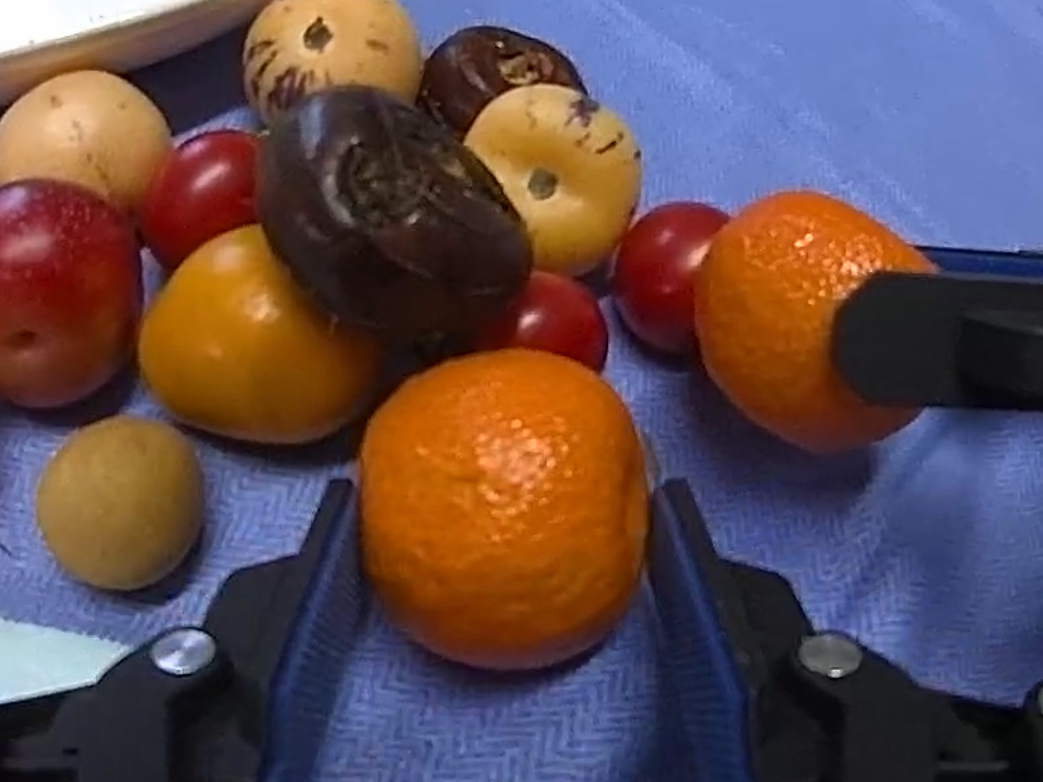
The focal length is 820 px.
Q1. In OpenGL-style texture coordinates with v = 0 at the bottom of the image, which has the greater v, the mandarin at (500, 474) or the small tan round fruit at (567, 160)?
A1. the small tan round fruit

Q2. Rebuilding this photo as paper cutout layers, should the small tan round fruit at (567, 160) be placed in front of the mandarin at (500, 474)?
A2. no

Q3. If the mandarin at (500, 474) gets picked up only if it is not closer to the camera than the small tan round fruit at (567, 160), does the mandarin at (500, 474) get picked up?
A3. no

